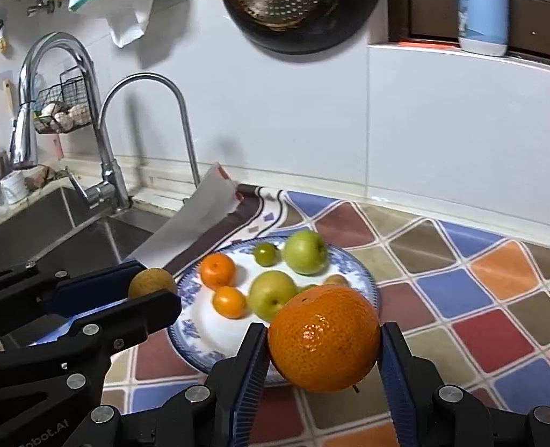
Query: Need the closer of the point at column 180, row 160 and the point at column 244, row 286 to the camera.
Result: point at column 244, row 286
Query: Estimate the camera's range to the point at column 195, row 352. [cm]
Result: 27.8
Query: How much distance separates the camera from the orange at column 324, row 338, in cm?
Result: 9.9
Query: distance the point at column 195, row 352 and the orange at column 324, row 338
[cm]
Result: 21.5
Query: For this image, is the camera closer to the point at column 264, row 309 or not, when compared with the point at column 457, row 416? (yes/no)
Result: No.
